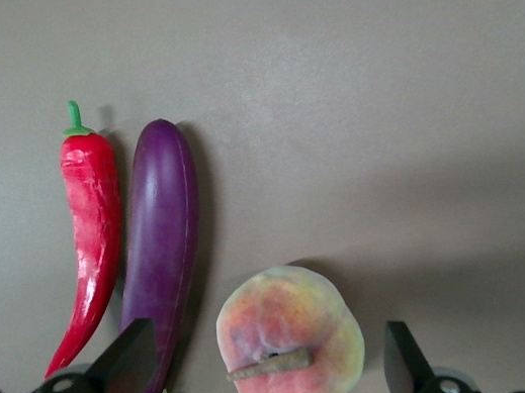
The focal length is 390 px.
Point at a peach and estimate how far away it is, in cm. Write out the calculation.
Pixel: (289, 342)
Opposite edges: (230, 380), (347, 308)
Apparent size = √((347 - 230)² + (380 - 308)²) = 137 px
Physical size ≈ 6.9 cm
Depth = focal length × physical size / apparent size = 390 × 6.9 / 137 = 19.6 cm
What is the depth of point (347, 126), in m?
0.23
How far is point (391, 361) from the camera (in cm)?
13.5
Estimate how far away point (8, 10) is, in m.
0.27
